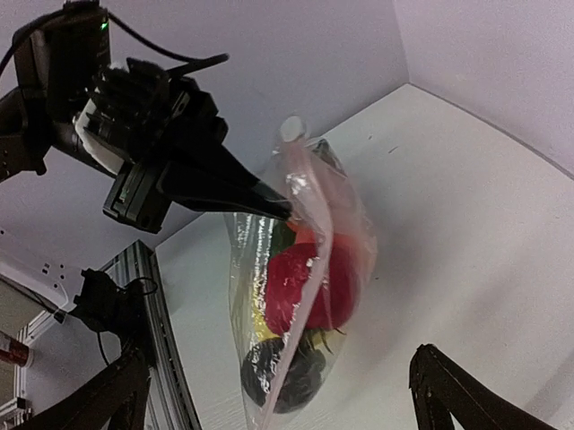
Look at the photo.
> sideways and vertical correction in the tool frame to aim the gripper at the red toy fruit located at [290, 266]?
1 cm right and 3 cm down.
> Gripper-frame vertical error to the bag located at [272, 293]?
5 cm down.
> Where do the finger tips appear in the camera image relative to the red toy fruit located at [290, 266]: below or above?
Below.
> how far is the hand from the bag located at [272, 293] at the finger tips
11 cm.
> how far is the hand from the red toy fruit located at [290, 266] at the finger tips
11 cm.
